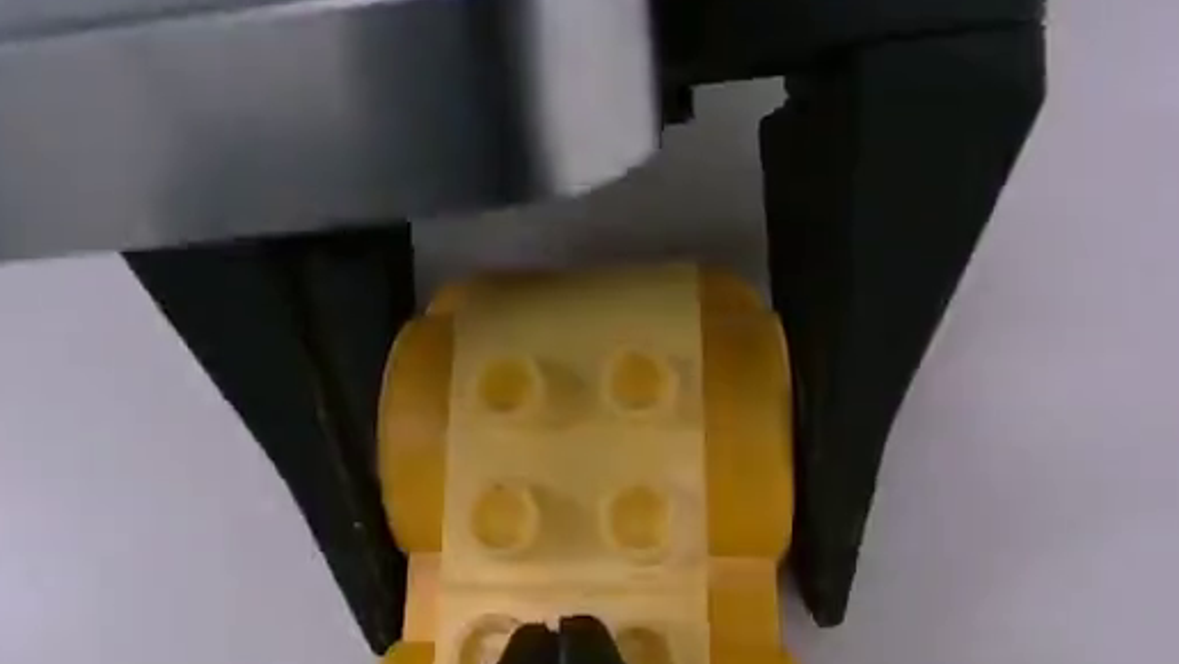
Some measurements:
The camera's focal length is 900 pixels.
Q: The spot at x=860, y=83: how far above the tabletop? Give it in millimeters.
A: 66 millimetres
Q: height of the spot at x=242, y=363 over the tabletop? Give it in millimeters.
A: 49 millimetres
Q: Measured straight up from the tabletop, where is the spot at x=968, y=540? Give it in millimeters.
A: 0 millimetres
